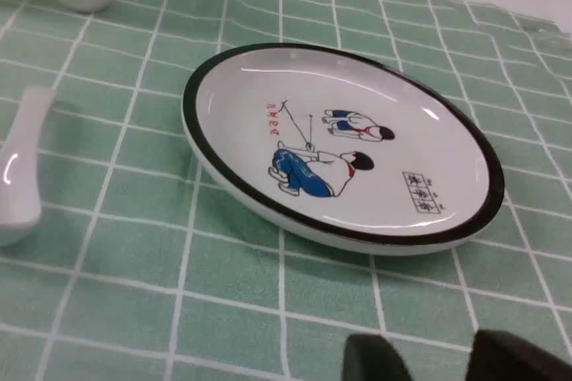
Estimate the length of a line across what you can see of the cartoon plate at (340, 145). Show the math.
Physical size ≈ 19.1 cm
Edges: (188, 80), (492, 219)
Size in the image = √((492 − 188)² + (219 − 80)²) = 334 px
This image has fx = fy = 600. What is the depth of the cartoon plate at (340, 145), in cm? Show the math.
Distance = focal length × physical size / size in the image = 600 × 19.1 / 334 = 34.3 cm
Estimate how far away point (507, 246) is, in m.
0.347
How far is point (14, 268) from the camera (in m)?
0.266
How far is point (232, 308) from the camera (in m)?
0.274
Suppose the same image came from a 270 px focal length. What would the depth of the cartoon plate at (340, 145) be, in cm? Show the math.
Distance = focal length × physical size / size in the image = 270 × 19.1 / 334 = 15.4 cm
